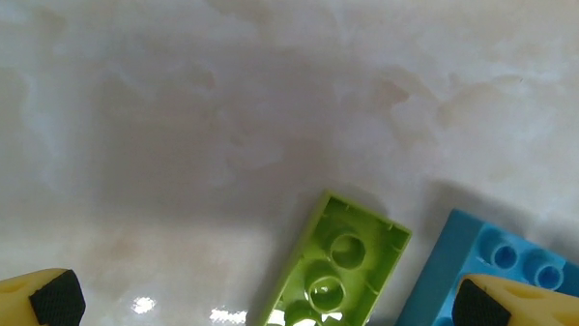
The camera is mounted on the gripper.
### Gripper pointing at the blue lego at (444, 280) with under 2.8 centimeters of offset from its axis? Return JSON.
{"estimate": false}

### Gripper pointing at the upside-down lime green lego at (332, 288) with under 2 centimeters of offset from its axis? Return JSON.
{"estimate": false}

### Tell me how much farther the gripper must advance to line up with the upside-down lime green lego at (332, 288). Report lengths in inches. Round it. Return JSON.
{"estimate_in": 1}

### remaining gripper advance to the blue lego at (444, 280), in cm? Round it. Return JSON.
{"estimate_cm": 3}

